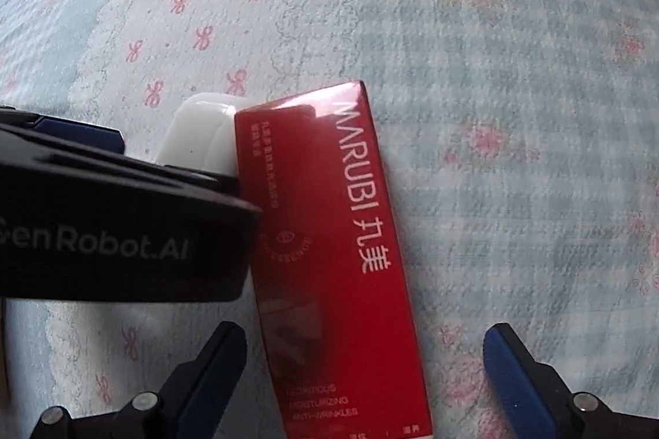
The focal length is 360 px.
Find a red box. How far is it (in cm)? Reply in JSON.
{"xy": [327, 268], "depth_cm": 10.0}
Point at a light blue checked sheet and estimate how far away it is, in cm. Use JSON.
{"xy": [580, 147], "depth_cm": 13.2}
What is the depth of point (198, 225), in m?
0.079
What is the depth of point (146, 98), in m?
0.156
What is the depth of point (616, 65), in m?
0.134
